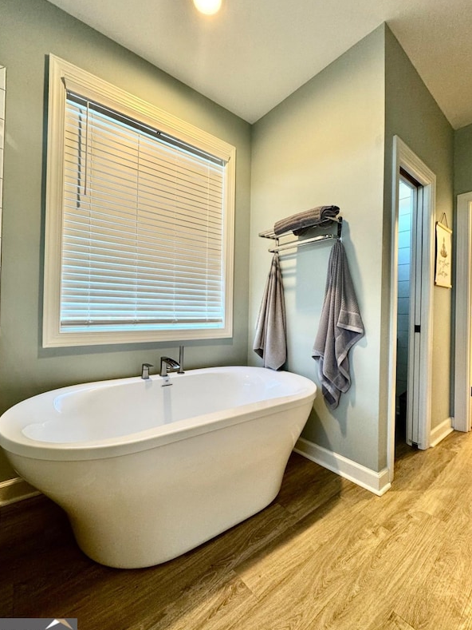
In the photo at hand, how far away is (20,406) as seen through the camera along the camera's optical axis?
44.7 inches

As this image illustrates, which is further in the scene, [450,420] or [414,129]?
[450,420]

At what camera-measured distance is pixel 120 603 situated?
944 mm

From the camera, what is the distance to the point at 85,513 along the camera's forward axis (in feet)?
3.12

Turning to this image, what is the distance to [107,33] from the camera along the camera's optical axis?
160 cm

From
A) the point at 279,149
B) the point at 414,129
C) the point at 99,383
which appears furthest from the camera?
the point at 279,149

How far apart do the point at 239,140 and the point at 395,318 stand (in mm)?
1953

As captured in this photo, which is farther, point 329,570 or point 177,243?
point 177,243

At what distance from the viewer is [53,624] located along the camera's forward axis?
0.82 m

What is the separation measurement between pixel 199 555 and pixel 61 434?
80 centimetres

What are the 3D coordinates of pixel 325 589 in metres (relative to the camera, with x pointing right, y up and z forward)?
(0.34, -1.04, 1.03)

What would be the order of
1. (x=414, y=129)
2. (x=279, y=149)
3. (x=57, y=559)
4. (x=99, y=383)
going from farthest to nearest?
(x=279, y=149) > (x=414, y=129) > (x=99, y=383) > (x=57, y=559)

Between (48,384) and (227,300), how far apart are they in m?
1.37

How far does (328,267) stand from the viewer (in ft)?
5.70

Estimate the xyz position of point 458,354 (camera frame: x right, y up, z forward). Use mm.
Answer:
(1965, -344, 2401)

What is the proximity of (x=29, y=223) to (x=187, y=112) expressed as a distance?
142cm

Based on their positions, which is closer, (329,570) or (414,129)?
(329,570)

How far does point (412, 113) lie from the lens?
1.81 m

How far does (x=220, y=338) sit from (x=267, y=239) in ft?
3.09

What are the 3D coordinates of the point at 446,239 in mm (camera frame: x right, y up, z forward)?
(1782, 646, 2286)

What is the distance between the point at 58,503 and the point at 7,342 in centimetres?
86

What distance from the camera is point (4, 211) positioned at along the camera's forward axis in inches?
51.8

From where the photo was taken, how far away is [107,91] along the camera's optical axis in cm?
161
